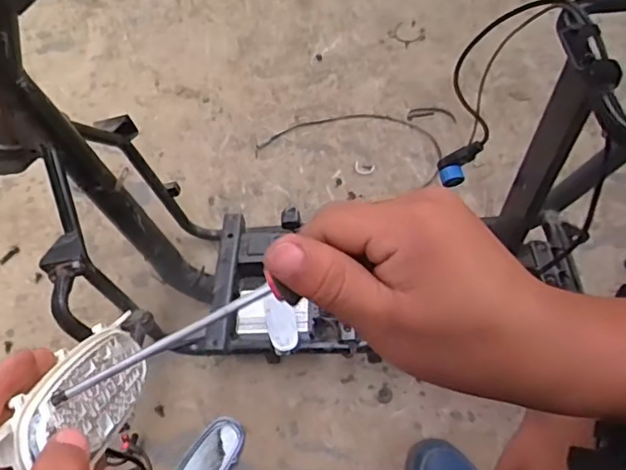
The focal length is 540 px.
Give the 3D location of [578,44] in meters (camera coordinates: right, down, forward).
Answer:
(0.226, -0.166, 0.490)

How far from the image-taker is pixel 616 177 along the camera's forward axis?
3.574ft

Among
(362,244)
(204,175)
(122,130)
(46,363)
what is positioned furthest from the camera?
(204,175)

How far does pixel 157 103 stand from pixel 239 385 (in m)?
0.57

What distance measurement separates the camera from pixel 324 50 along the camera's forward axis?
1159 mm

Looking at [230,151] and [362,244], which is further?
[230,151]

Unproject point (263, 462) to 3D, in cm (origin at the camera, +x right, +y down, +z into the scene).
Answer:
(-7.2, 30.8, 75.1)

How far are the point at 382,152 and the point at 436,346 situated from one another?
85.2cm

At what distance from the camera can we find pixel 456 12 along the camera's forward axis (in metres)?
1.27

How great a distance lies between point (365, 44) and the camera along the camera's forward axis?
119.0 centimetres

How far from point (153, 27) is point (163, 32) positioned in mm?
29

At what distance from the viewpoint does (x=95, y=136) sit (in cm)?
67.6

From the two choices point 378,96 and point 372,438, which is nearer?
point 372,438

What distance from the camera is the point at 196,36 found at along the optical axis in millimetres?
1148

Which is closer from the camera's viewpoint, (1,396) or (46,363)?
(1,396)

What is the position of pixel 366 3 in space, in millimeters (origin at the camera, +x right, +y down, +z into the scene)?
(118, -538, 1257)

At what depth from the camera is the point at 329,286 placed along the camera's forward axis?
0.737 ft

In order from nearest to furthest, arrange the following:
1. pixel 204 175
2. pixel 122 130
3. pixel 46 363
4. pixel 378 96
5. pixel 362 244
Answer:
pixel 362 244
pixel 46 363
pixel 122 130
pixel 204 175
pixel 378 96

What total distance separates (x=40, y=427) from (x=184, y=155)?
0.78 m

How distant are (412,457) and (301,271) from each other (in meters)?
0.61

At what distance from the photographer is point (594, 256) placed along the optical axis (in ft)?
3.26

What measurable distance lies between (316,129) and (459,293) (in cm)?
87.5

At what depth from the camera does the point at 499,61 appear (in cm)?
125.4
